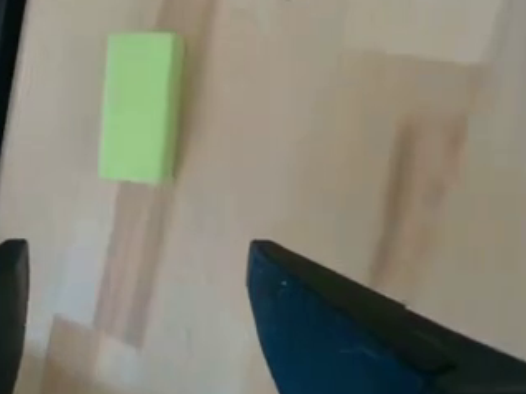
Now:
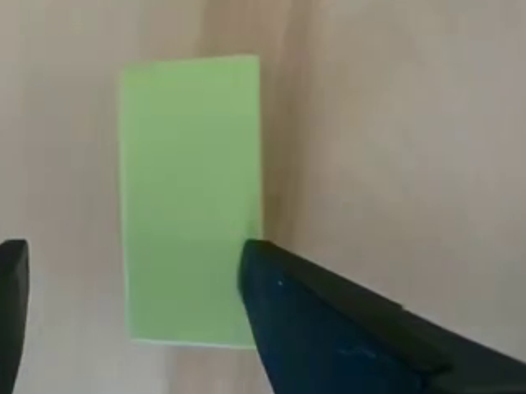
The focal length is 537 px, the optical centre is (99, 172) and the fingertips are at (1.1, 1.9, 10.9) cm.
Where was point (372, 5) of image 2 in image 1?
[244, 10]
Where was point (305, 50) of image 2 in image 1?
[208, 31]
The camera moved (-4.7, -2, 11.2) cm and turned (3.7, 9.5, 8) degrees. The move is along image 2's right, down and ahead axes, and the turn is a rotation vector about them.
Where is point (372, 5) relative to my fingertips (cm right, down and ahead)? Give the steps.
Match in image 1: (244, 10)
Lens distortion: small
With the camera's turn undone = (244, 10) rotated by (-3.7, -9.5, -8) degrees = (130, 39)
Disparity in x = 130 - 372 = -242 px
Pixels from centre = 130 - 99 = 31 px
Depth = (focal length × move right - pixels from centre × move ahead) / disparity = (537 × (-4.7) - 31 × 11.2) / (-242) = (-2523.9 - 347.2) / (-242) = -2871.1 / (-242) = 11.9 cm
Right of the camera = (x - centre x) × depth / focal length = (372 - 99) × 11.9 / 537 = 6.0 cm
Down from the camera = (y - centre y) × depth / focal length = (5 - 172) × 11.9 / 537 = -3.7 cm
Offset = (right, down, depth) - fingertips = (6.0, -3.7, 11.9) - (1.1, 1.9, 10.9) = (4.9, -5.6, 1.0) cm
Between the fingers? no
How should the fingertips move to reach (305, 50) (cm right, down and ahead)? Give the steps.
Match in image 1: (208, 31)
Lens distortion: small
With the camera's turn undone = (208, 31) rotated by (-3.7, -9.5, -8) degrees = (99, 62)
Disparity in x = 99 - 305 = -206 px
Pixels from centre = 99 - 99 = 0 px
Depth = (focal length × move right - pixels from centre × move ahead) / disparity = (537 × (-4.7) - 0 × 11.2) / (-206) = (-2523.9 - 0) / (-206) = -2523.9 / (-206) = 12.3 cm
Right of the camera = (x - centre x) × depth / focal length = (305 - 99) × 12.3 / 537 = 4.7 cm
Down from the camera = (y - centre y) × depth / focal length = (50 - 172) × 12.3 / 537 = -2.8 cm
Offset = (right, down, depth) - fingertips = (4.7, -2.8, 12.3) - (1.1, 1.9, 10.9) = (3.6, -4.7, 1.4) cm
Between the fingers? no
